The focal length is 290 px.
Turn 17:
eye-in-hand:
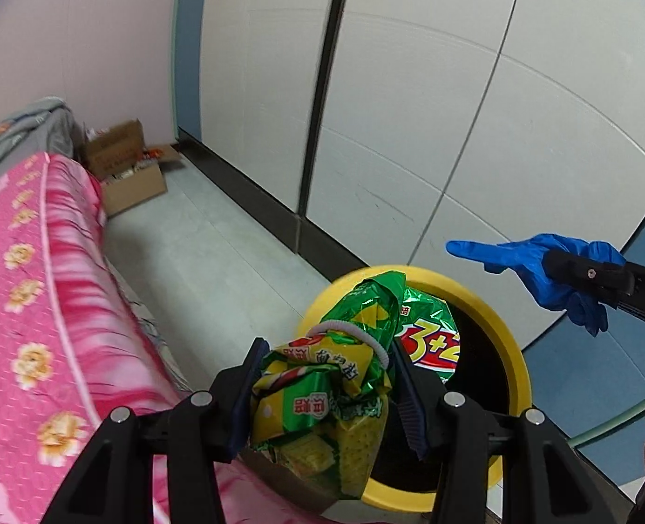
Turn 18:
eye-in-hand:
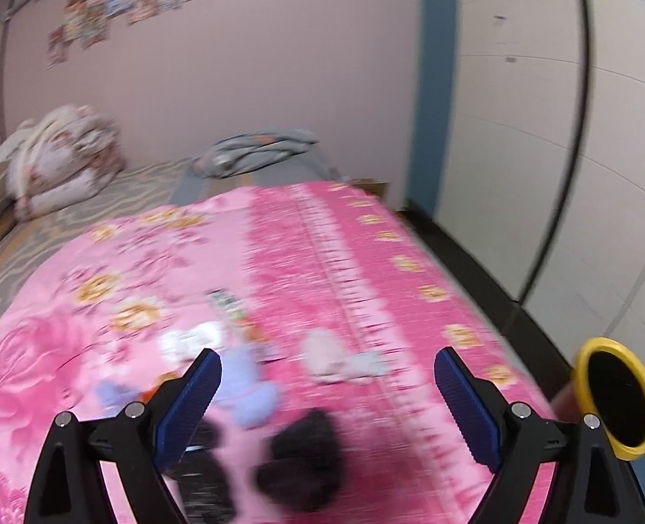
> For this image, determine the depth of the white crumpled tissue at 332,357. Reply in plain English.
About 28.1cm.
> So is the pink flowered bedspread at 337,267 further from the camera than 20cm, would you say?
yes
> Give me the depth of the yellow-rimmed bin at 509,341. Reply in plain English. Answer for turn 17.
Roughly 28.3cm from the viewpoint.
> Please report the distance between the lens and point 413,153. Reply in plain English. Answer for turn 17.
54.6cm.
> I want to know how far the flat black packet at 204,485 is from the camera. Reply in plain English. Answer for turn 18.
The depth is 15.8cm.
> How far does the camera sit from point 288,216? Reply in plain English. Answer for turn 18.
It's roughly 61.7cm from the lens.
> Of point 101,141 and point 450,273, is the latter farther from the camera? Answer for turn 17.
no
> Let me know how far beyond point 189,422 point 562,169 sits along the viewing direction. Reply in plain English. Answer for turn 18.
Around 58.5cm deeper.
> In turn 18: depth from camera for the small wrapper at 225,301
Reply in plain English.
35.5cm, roughly.
